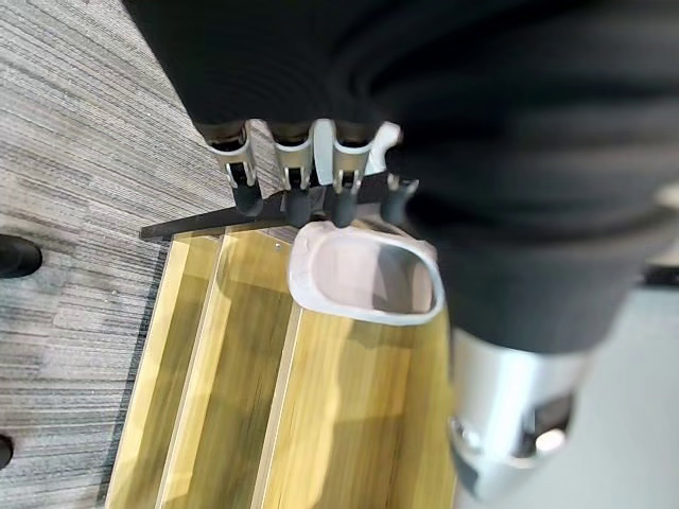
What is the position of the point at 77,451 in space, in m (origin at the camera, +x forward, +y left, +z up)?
(0.558, 0.457, -0.303)

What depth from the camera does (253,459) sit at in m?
0.460

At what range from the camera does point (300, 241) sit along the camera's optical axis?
0.922 feet

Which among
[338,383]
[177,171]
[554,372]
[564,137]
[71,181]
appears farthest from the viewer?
[177,171]

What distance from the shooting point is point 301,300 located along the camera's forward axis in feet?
0.947

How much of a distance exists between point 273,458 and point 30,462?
0.498 metres

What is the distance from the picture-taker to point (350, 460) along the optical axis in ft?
1.266

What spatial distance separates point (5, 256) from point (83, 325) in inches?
6.05

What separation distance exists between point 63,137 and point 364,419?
626 millimetres

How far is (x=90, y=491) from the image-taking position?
0.574m

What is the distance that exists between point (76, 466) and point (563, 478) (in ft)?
2.393

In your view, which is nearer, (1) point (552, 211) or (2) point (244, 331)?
(1) point (552, 211)

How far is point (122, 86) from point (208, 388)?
1.763 ft

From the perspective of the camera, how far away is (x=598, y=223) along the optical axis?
0.155ft

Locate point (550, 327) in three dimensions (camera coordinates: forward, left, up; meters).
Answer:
(0.060, -0.037, -0.010)

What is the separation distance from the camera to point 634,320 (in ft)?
1.079

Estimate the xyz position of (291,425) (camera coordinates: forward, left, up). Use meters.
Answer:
(0.317, 0.053, -0.146)

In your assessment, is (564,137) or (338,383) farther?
(338,383)

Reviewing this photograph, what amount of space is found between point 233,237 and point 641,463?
0.499 meters

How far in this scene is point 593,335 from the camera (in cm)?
6.5

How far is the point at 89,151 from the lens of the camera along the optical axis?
54.5 cm

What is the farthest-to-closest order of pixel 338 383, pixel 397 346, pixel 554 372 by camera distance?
pixel 397 346
pixel 338 383
pixel 554 372

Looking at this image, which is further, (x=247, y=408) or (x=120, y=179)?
(x=120, y=179)
